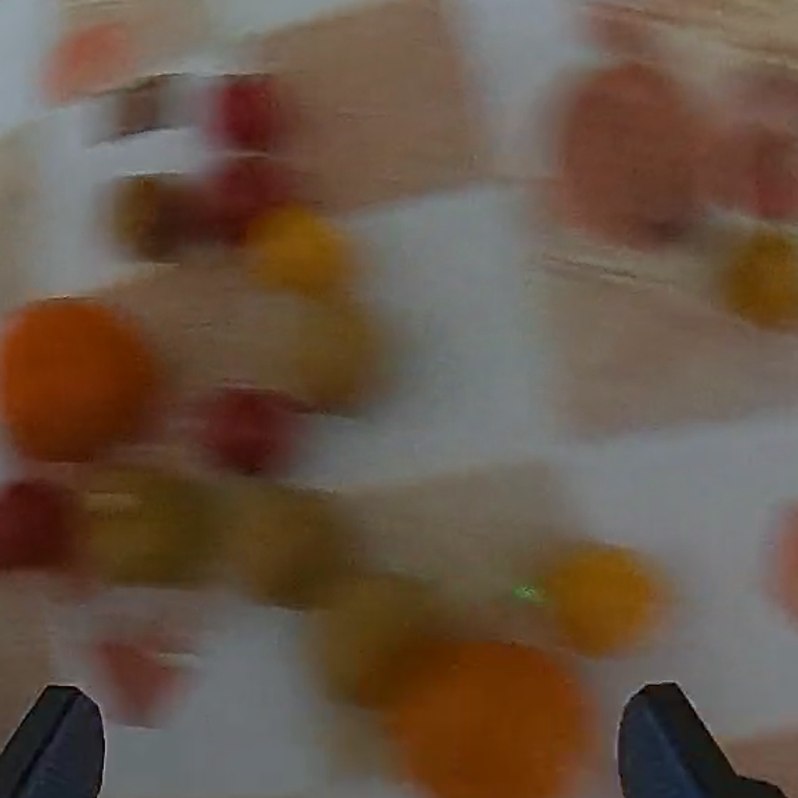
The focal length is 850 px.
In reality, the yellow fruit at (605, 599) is 0.021 meters wide.
